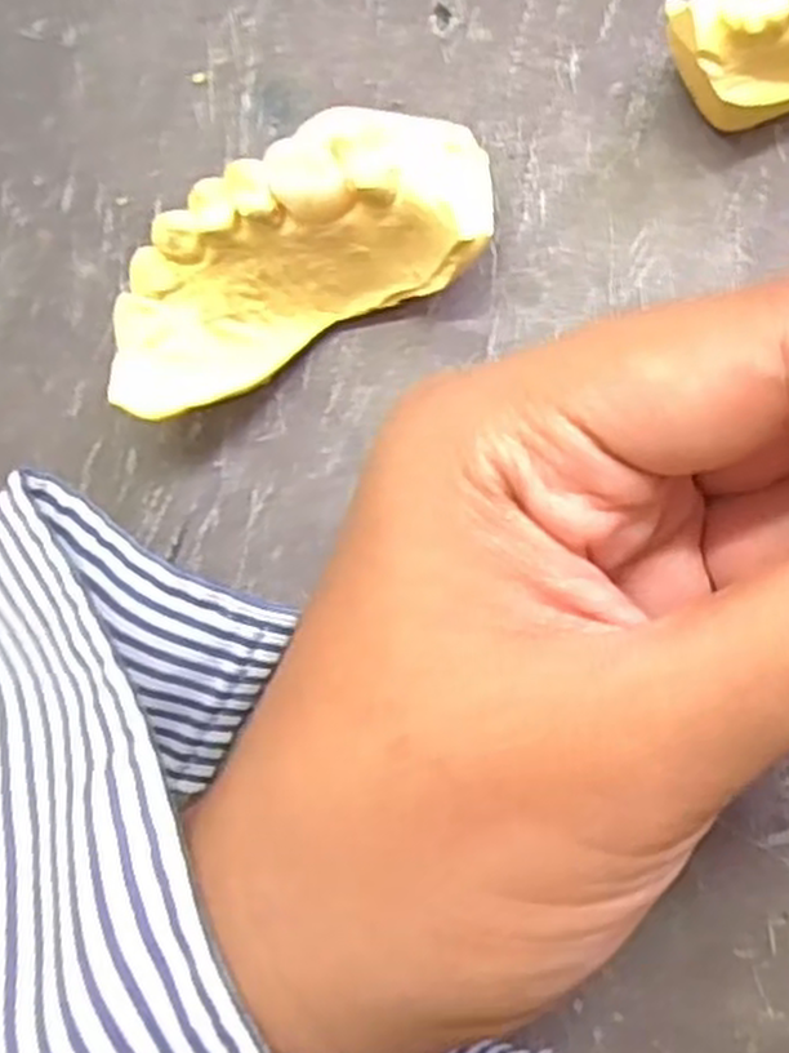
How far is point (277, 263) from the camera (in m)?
0.152
